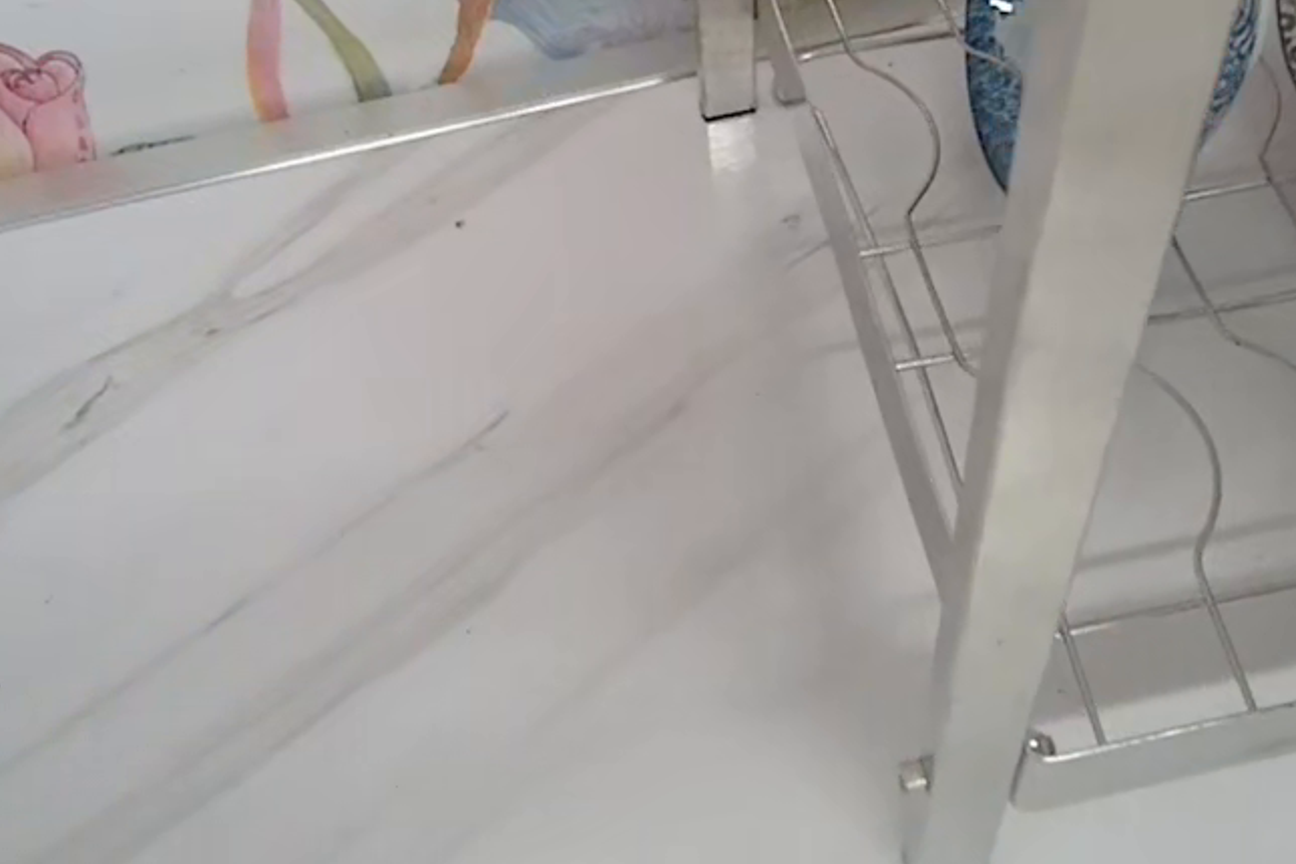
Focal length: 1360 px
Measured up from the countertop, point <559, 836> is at 0.0 inches.
